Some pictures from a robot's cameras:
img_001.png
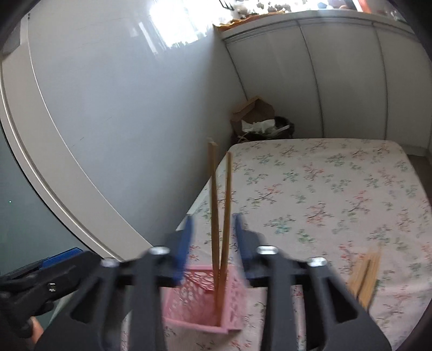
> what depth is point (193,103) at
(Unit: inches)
20.9 inches
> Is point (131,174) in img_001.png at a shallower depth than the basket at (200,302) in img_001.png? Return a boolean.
False
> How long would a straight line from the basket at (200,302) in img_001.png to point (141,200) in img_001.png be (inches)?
11.7 inches
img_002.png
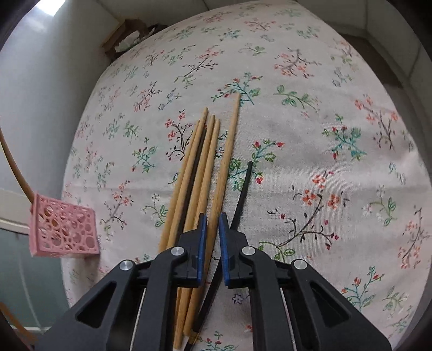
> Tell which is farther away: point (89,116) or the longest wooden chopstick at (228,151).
Point (89,116)
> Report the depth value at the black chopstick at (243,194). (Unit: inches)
4.9 inches
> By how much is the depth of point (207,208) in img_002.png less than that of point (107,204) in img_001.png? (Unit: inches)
3.7 inches
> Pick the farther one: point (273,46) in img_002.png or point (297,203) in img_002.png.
Point (273,46) in img_002.png
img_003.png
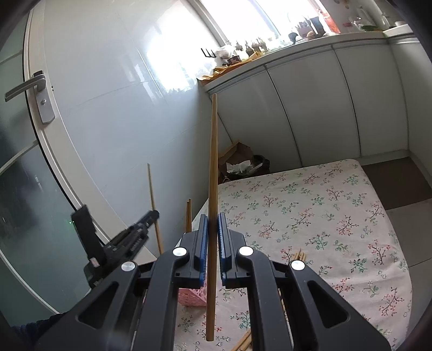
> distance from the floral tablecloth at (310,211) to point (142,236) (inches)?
14.9 inches
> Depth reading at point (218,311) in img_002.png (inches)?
4.1 inches
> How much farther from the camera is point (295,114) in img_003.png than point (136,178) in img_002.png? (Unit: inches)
23.3 inches
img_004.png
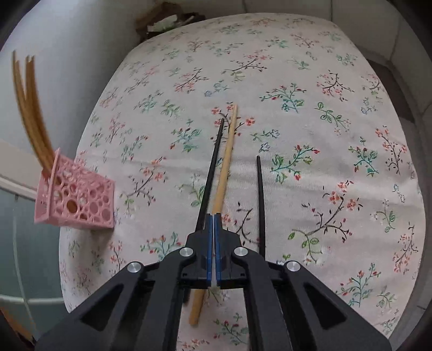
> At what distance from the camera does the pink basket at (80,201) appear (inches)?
5.6 inches
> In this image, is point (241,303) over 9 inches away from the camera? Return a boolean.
False
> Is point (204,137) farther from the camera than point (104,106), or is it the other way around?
Point (104,106)
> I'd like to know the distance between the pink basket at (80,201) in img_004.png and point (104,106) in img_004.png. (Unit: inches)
9.2 inches
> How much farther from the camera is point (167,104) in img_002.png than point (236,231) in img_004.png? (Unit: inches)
1.7 inches
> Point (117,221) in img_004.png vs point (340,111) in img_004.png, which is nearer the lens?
Point (340,111) in img_004.png
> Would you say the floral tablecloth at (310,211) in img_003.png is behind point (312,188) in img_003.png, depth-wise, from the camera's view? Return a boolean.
False
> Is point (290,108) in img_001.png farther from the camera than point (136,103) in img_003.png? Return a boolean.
True
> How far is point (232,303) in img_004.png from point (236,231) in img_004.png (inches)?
2.8 inches
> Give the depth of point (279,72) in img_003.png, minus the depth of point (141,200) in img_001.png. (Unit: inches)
10.6 inches
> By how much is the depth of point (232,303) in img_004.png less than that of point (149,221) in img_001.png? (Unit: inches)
12.0 inches
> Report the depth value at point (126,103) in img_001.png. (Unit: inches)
13.5 inches
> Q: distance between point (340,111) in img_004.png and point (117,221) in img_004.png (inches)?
11.8 inches
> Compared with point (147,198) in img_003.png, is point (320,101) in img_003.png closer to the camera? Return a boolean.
False
